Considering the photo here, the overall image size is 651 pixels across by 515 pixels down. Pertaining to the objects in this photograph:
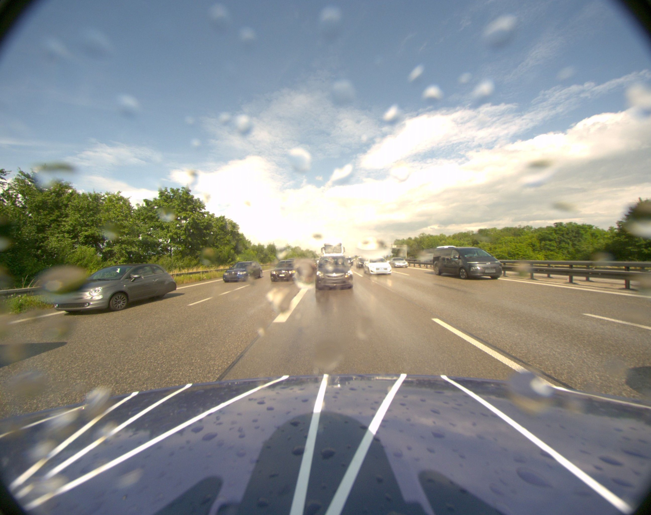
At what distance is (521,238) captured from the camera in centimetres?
6882

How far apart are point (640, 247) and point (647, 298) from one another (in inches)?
1266

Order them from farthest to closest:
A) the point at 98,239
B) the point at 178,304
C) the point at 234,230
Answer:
the point at 234,230
the point at 98,239
the point at 178,304

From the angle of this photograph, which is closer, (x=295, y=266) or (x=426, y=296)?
(x=426, y=296)

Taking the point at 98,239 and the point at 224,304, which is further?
the point at 98,239

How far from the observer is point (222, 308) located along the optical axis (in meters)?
7.79

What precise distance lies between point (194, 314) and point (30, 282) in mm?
9319

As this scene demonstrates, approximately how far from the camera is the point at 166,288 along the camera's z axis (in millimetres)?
9313

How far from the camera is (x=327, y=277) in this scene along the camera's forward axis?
10.3 metres

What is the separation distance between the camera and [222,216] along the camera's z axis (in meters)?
39.9

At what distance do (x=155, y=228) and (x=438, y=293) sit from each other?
25119mm

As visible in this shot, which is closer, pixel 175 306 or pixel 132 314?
pixel 132 314

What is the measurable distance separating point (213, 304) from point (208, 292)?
3.60 meters

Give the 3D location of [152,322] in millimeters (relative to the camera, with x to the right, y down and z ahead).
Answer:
(-4827, 1718, 6347)

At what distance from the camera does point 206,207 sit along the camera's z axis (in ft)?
74.0

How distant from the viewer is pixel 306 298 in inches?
370

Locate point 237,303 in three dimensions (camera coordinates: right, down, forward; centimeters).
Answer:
(-338, 165, 863)

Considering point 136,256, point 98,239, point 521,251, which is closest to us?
point 98,239

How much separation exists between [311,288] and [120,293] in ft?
24.5

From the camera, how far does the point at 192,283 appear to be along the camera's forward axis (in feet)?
54.7

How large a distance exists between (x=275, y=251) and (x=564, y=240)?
244ft

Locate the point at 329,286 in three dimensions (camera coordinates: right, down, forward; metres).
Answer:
(0.11, 1.17, 10.15)

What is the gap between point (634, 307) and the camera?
248 inches
